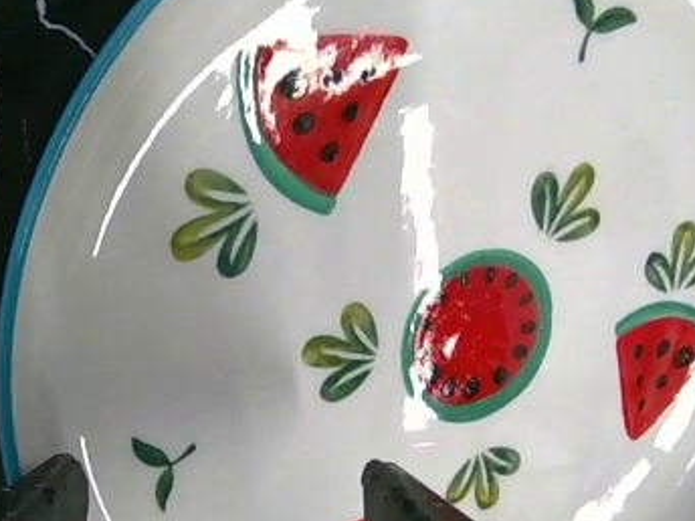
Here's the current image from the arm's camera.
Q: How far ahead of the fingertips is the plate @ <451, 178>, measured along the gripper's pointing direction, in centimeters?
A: 5.7
